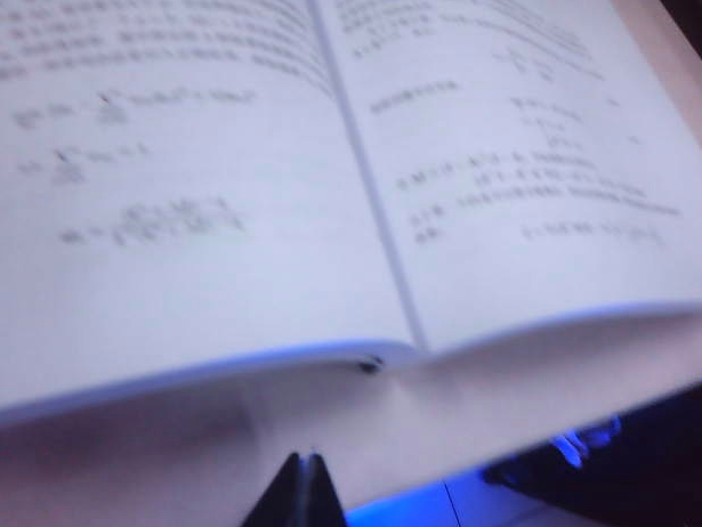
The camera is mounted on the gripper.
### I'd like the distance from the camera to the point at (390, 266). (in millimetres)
about 143 millimetres

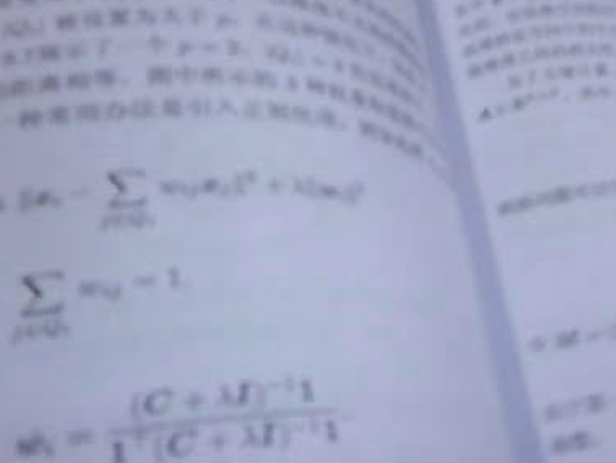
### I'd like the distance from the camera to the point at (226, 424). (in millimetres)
about 86 millimetres

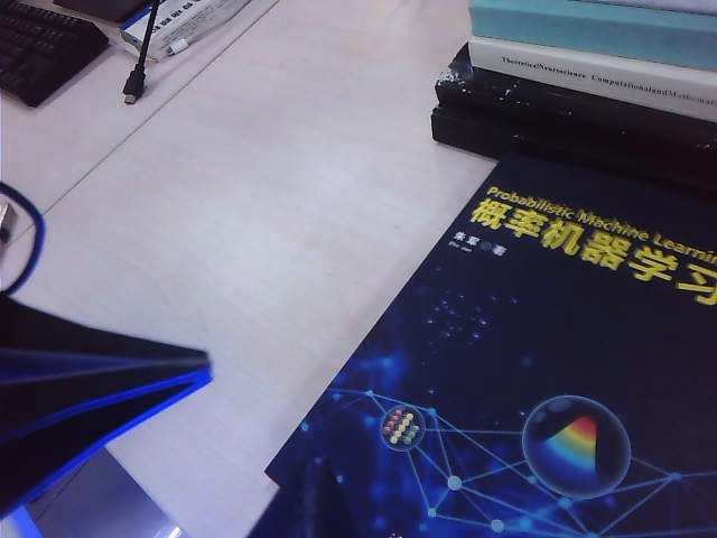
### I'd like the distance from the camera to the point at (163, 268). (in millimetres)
about 421 millimetres

